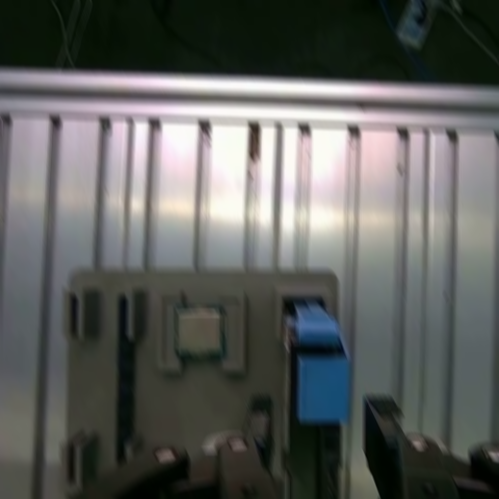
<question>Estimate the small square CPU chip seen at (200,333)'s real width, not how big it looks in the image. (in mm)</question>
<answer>around 34 millimeters</answer>
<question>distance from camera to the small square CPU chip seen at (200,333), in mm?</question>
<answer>around 303 millimeters</answer>
